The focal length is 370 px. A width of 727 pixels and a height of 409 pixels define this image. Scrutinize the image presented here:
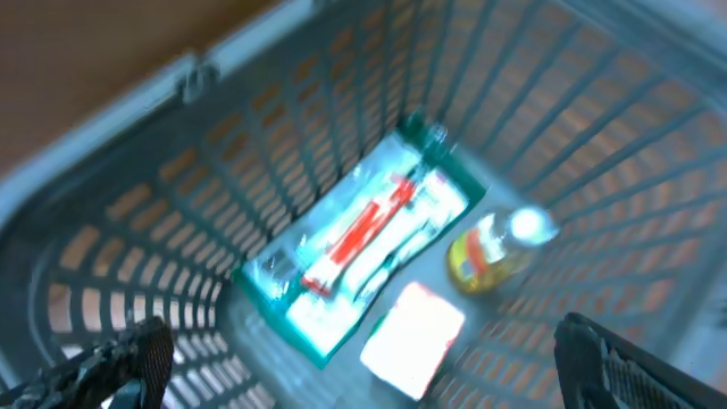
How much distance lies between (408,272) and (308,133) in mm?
196

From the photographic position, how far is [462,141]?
45.7 centimetres

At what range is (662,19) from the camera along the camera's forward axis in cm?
24.1

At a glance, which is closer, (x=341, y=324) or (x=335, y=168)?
(x=341, y=324)

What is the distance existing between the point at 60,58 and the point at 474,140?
394 mm

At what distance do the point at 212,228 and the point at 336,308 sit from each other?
15.3 cm

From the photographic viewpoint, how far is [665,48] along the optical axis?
25.0cm

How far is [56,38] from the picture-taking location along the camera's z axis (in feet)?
0.82

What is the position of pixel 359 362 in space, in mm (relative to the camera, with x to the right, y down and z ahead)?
(-5, 168, 391)

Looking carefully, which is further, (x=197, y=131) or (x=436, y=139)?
(x=436, y=139)

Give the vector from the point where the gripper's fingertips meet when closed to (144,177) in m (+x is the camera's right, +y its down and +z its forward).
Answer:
(-0.130, -0.050, 0.123)

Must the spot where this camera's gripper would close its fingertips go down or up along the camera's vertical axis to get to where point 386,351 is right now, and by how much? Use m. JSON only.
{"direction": "down", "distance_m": 0.085}

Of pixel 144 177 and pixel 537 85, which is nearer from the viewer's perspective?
pixel 144 177

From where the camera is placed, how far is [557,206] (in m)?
0.41

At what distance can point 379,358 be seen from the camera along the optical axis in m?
0.30

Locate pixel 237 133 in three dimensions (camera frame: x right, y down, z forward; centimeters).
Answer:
(-8.8, -5.0, 25.6)

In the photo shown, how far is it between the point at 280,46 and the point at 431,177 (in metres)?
0.26

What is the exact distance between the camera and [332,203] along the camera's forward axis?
1.383 feet

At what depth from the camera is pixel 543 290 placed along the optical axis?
13.70 inches

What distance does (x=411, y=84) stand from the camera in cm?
40.8

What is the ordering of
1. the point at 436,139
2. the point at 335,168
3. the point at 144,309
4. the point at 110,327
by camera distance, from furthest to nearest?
1. the point at 436,139
2. the point at 335,168
3. the point at 144,309
4. the point at 110,327

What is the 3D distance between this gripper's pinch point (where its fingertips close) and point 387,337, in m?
0.22

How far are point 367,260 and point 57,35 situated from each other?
1.012 feet

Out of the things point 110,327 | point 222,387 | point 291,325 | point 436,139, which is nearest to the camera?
point 110,327

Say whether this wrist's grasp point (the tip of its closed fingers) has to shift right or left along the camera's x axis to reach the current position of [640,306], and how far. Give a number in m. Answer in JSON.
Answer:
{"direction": "right", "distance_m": 0.166}

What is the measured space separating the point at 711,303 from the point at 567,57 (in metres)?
0.21

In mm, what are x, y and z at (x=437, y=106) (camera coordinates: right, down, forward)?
(88, -119, 441)
